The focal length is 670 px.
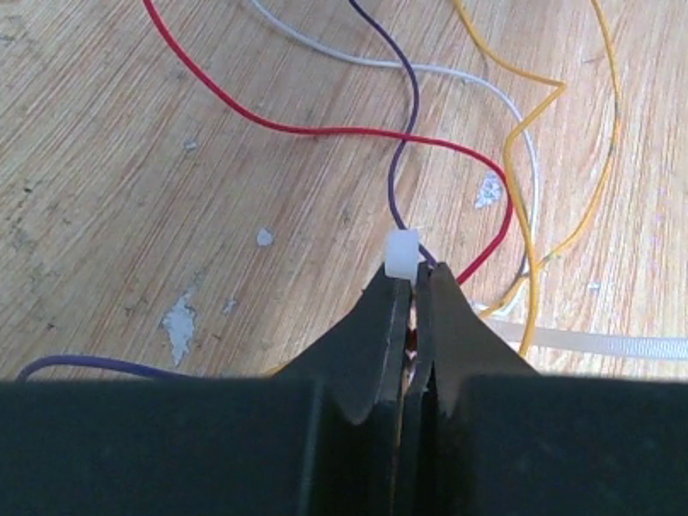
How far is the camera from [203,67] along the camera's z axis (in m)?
0.211

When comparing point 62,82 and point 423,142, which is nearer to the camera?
point 62,82

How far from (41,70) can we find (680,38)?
28.9 cm

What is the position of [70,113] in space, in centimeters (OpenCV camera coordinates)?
(-7.6, -4.1, 19.1)

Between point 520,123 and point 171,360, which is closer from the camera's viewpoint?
point 171,360

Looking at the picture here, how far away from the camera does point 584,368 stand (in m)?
0.226

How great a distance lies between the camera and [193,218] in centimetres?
19.4

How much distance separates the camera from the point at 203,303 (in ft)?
0.612

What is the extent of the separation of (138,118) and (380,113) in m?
0.080

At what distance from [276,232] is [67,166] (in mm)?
59

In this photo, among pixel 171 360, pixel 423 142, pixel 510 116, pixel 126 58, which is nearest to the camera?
pixel 171 360

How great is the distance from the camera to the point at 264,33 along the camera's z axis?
223 mm

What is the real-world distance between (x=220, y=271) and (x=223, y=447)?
6.29 inches

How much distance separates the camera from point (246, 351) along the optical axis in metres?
0.186

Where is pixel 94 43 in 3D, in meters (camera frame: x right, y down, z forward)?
(-0.074, -0.064, 0.200)

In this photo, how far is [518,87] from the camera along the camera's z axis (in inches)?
10.22

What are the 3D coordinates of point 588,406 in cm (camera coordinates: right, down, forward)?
(1.2, 0.7, 3.3)

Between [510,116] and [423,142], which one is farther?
[510,116]

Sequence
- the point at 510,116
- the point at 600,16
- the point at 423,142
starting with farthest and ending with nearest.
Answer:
the point at 600,16 → the point at 510,116 → the point at 423,142

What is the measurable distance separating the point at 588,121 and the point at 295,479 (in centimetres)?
26.5

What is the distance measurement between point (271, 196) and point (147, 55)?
0.189 feet

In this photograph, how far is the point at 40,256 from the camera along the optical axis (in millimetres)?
176

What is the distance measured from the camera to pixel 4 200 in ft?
0.583
